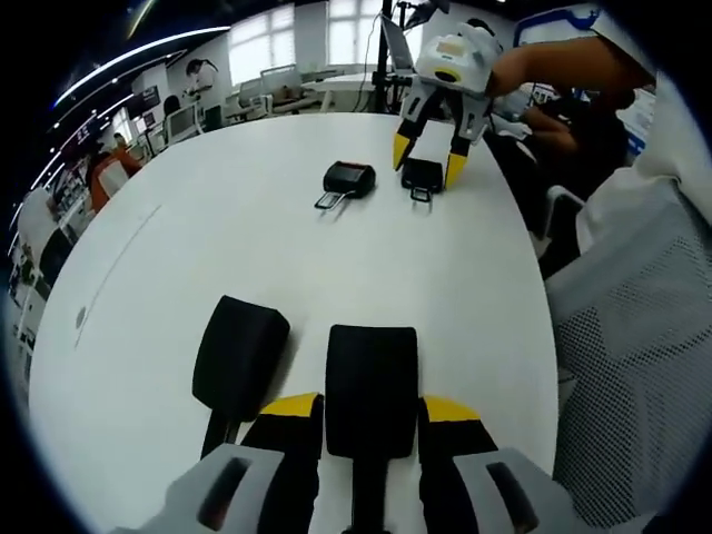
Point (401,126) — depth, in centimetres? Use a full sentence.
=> Point (401,126) appears at a camera distance of 24.2 centimetres.
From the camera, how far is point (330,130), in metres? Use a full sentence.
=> Looking through the camera, point (330,130) is about 0.390 metres away.
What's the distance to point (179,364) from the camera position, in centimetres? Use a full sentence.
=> From the viewpoint of this photo, point (179,364) is 13.6 centimetres away.
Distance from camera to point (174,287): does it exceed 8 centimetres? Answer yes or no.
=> Yes
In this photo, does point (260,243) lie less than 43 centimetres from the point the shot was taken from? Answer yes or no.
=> Yes
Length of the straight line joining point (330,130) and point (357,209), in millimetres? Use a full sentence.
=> A string stretched from point (330,130) to point (357,209) would measure 282 millimetres.
